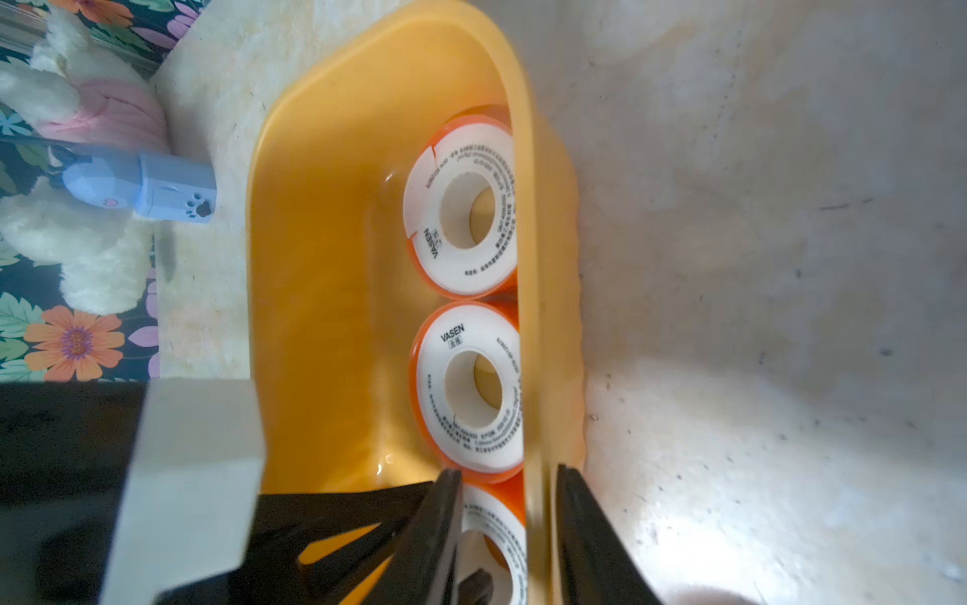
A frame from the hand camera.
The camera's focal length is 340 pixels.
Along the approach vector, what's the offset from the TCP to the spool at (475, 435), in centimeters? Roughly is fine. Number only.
4
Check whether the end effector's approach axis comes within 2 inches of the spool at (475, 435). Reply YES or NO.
YES
